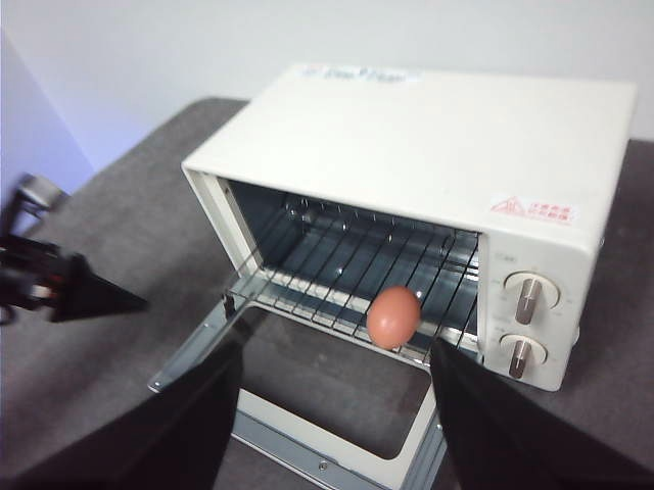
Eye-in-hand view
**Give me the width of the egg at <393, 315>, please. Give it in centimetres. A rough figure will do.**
4 centimetres

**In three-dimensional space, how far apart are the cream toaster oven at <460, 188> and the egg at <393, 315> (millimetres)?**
126 millimetres

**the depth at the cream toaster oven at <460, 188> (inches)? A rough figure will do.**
13 inches

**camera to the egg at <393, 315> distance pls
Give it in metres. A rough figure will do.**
0.40 metres

